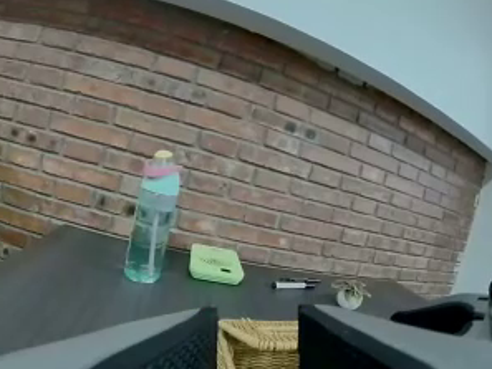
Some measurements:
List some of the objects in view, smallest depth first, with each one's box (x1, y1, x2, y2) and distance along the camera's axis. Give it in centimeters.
1. clear water bottle: [124, 151, 181, 283], 46.8 cm
2. green plastic box: [189, 243, 244, 285], 60.7 cm

